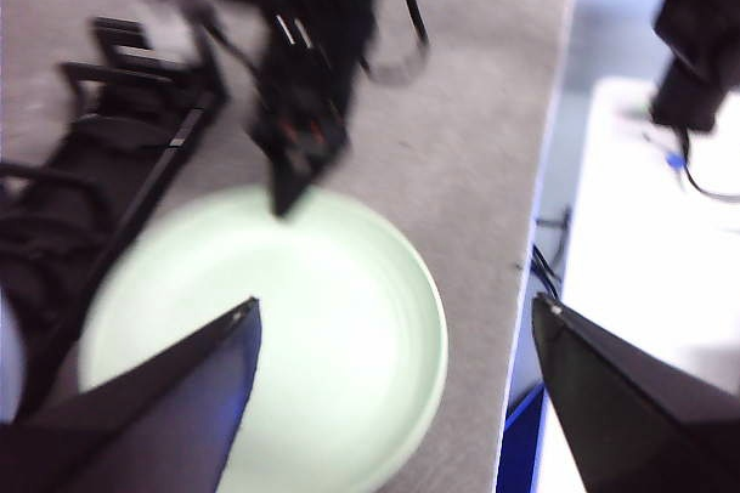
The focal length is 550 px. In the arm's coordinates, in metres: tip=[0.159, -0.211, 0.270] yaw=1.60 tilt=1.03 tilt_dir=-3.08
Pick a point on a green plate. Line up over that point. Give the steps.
Green plate: at (329, 335)
Where the gripper would land: below the picture
Gap right in the picture ≈ -0.060 m
Gap up in the picture ≈ 0.101 m
Picture right, in the arm's axes = (cos(yaw), sin(yaw)) = (cos(1.60), sin(1.60)) = (-0.029, 1.000)
Picture up, in the arm's axes = (-sin(yaw), cos(yaw)) = (-1.000, -0.029)
Move = gap right × picture right + gap up × picture up = -0.060 × (-0.029, 1.000) + 0.101 × (-1.000, -0.029) = (-0.099, -0.063) m
New position = tip + move = (0.159, -0.211) + (-0.099, -0.063) = (0.060, -0.274) m
Length of the move = √((-0.099)² + (-0.063)²) = 0.117 m
Lined up to begin with (within 0.02 m)? 0.117 ≥ 0.02, so no
